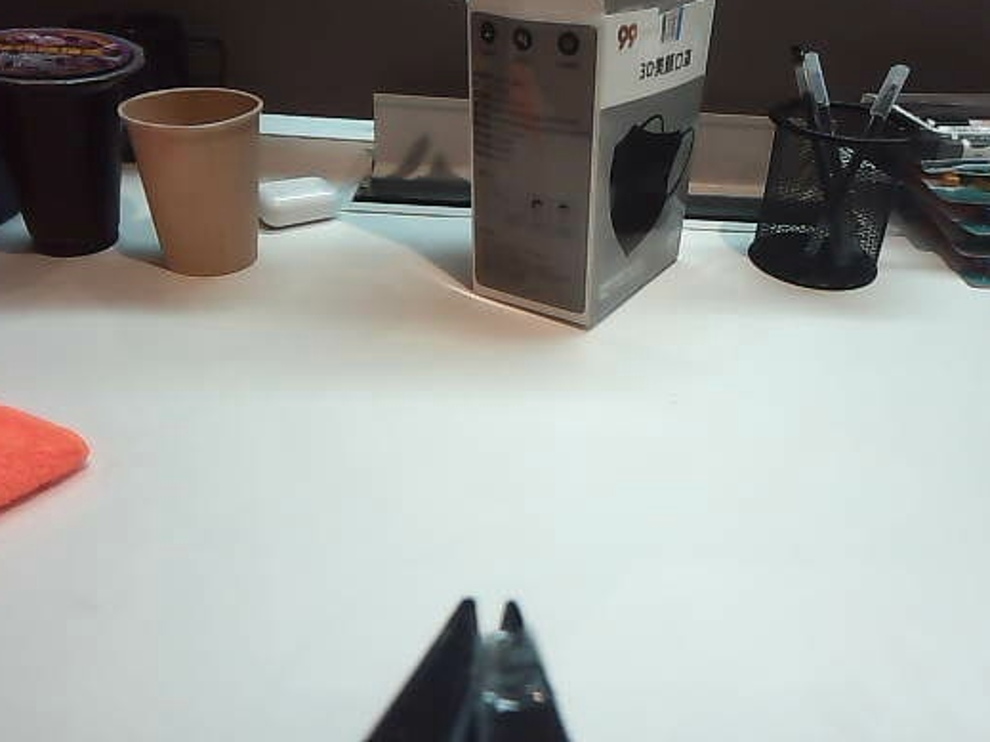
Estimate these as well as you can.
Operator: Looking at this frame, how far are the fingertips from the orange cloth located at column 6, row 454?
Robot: About 0.321 m straight-line.
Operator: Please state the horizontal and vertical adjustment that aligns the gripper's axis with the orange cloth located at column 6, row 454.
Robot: It's 0.212 m to the left and 0.141 m down in the gripper's frame.
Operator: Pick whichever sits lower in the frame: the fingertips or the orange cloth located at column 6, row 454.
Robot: The fingertips are lower in the frame.
